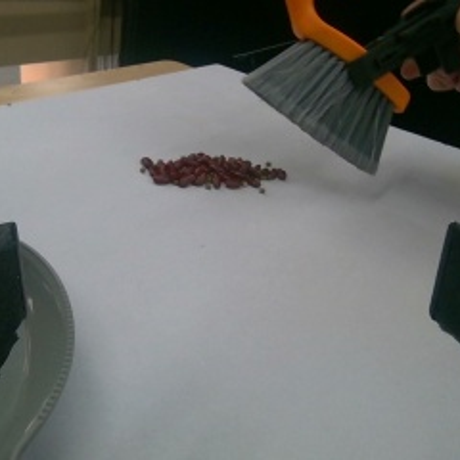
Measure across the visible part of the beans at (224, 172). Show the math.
Real size ≈ 13.8 cm
Endpoints: (140, 166), (285, 177)
Size in the image = √((285 − 140)² + (177 − 166)²) = 145 px
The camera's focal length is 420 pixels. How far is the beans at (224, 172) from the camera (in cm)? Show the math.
Depth = focal length × real size / size in the image = 420 × 13.8 / 145 = 40.0 cm
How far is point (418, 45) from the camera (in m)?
0.315
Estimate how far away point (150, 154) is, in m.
0.398
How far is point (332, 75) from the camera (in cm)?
33.8
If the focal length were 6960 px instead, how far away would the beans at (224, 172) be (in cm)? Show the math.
Depth = focal length × real size / size in the image = 6960 × 13.8 / 145 = 662.4 cm
